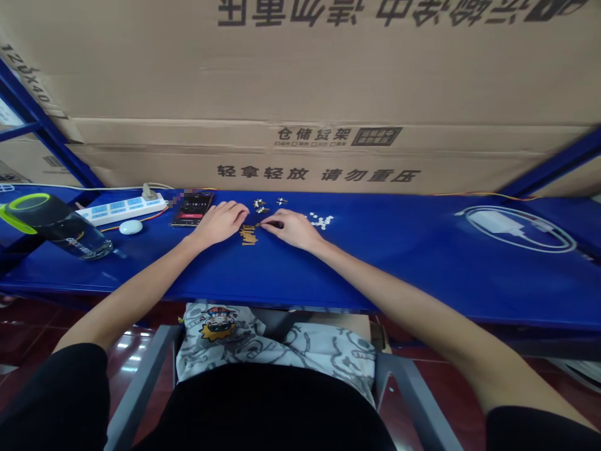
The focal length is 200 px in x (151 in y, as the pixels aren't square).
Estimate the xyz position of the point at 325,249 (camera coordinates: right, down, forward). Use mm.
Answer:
(40, 56, 380)

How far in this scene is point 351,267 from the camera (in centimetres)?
35.5

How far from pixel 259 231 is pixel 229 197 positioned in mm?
178

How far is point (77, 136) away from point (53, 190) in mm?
249

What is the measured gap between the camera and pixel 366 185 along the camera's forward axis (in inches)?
23.91

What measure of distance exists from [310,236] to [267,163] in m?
0.260

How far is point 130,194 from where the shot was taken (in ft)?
1.578

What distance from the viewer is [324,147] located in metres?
0.460

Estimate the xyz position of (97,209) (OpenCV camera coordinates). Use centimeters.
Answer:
(-48.6, -5.3, 36.5)

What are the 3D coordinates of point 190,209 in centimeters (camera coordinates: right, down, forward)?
(-26.9, -5.5, 44.1)

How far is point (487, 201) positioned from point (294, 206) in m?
0.503

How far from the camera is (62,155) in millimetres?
338

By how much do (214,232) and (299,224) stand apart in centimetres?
16.4

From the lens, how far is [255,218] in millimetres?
468

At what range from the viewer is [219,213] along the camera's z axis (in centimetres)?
37.4

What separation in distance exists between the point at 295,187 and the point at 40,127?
2.020ft

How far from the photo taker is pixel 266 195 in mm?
562

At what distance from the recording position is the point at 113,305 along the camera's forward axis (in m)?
0.210
